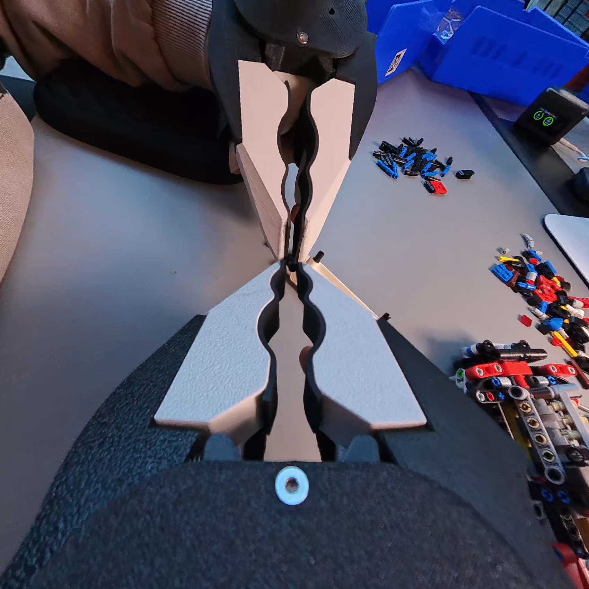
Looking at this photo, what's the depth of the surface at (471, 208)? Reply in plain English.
The surface at (471, 208) sits 31.9 centimeters from the camera.

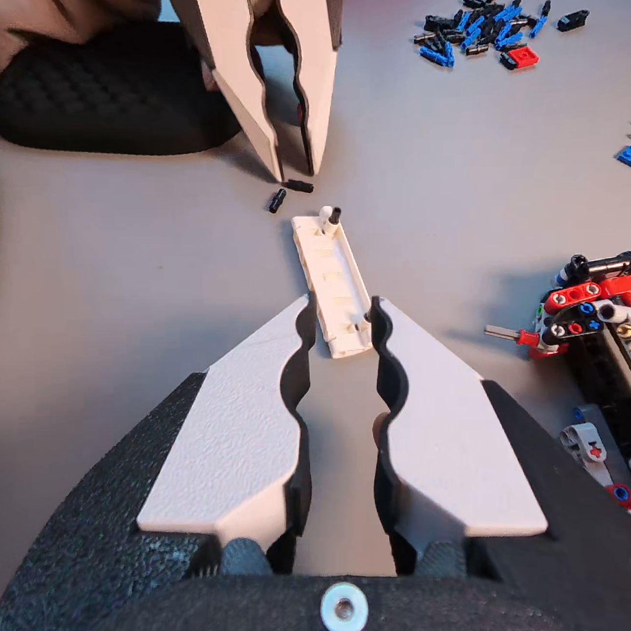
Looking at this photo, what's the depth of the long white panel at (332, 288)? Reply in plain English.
The long white panel at (332, 288) sits 20.8 centimeters from the camera.

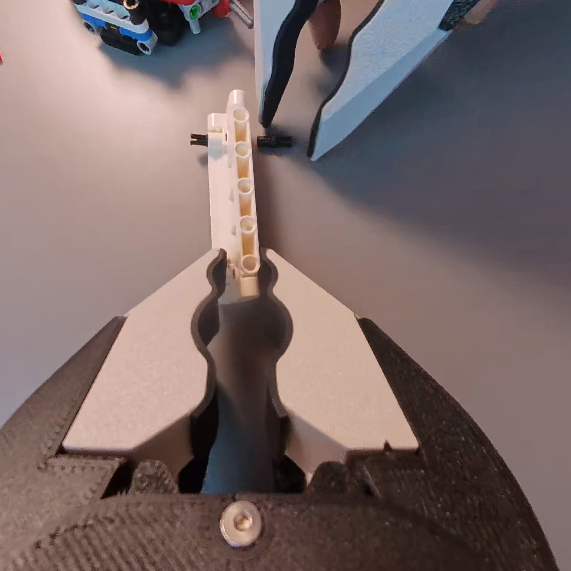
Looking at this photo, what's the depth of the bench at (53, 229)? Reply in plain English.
The bench at (53, 229) sits 15.5 centimeters from the camera.

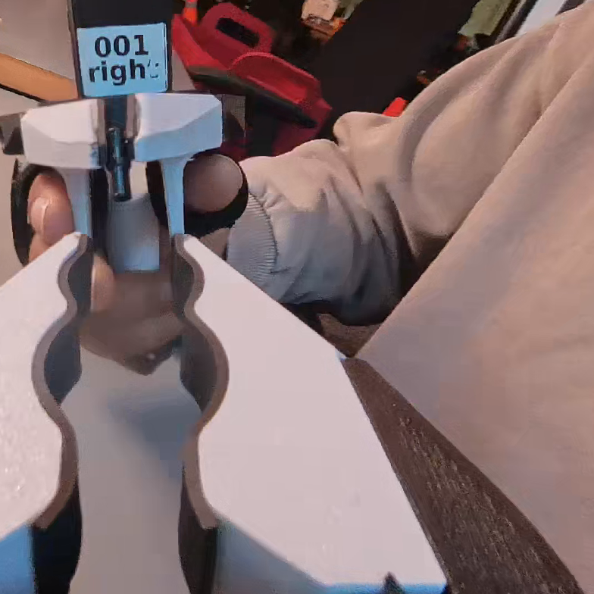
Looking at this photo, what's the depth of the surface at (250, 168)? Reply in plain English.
The surface at (250, 168) sits 42.5 centimeters from the camera.

